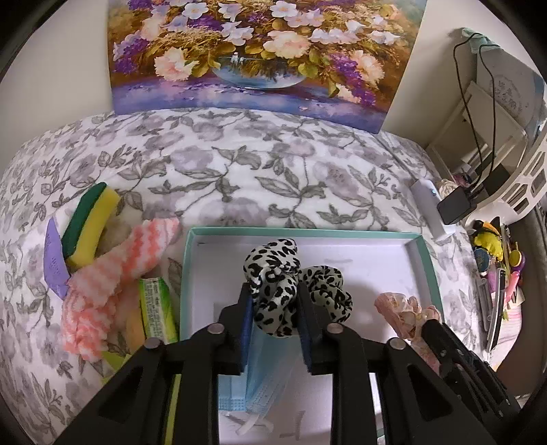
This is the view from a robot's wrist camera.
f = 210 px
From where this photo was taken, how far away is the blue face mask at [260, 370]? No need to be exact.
0.14 meters
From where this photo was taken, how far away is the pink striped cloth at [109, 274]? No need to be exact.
0.14 meters
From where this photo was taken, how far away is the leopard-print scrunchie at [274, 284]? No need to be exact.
0.11 meters
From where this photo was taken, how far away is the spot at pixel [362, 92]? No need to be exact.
0.32 meters
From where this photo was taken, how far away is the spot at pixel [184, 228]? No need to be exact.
0.22 meters
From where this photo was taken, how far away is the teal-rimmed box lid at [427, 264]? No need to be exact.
0.23 meters
